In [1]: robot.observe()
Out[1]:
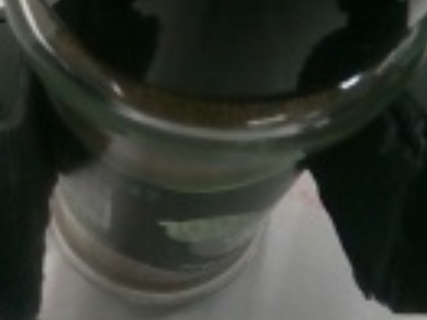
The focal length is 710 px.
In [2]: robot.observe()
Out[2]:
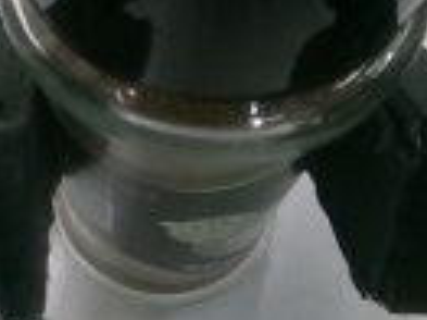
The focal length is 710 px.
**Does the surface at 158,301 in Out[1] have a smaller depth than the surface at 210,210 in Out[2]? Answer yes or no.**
No.

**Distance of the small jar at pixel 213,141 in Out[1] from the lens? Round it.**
6 centimetres.

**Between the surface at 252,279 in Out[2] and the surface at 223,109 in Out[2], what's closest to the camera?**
The surface at 223,109 in Out[2].

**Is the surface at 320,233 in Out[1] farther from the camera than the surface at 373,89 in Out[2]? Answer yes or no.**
Yes.

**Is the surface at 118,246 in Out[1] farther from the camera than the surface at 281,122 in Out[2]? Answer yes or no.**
Yes.

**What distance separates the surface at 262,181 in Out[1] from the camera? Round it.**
8 centimetres.

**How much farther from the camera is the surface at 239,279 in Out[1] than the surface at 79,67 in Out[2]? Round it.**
8 centimetres.

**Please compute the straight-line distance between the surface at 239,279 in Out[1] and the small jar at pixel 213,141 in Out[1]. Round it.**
8 centimetres.

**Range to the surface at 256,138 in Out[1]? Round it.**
6 centimetres.

